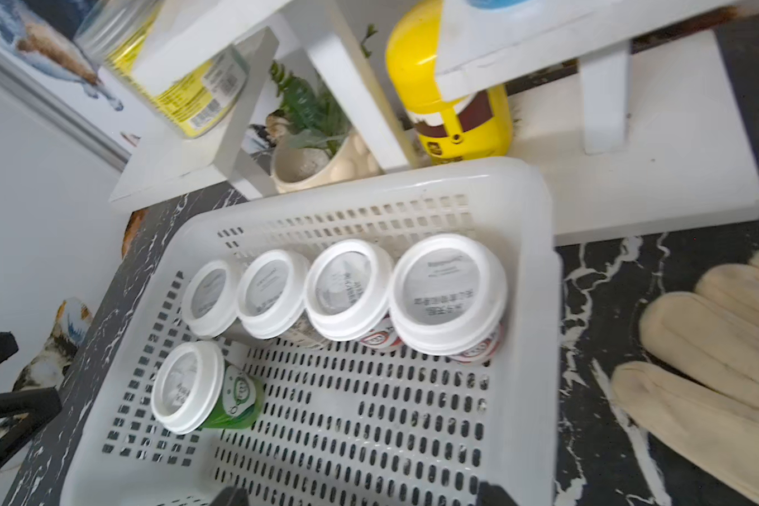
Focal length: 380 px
Query: Which is positioned farther from the gripper's fingertips, the white slotted basket @ <369, 450> or the yellow bottle?
Result: the yellow bottle
Query: As the picture shows it, must the yogurt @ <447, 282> be moved right or left so that it lines up with the unmoving gripper?
Result: left
Query: Which vertical direction in the image is the yogurt from the yellow bottle? Answer up or down.
Result: down
